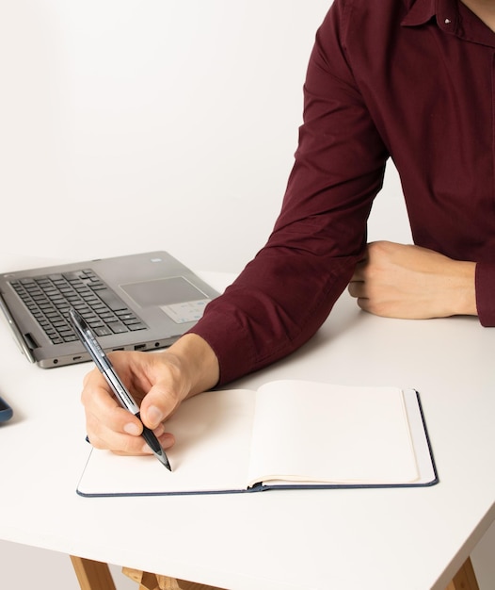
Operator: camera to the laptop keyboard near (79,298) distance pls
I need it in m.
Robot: 1.355 metres
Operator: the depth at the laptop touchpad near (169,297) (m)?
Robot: 1.357 metres
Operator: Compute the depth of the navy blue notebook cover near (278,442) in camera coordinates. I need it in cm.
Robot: 101.8 centimetres
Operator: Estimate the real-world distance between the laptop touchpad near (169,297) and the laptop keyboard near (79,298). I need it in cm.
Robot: 8.9 centimetres
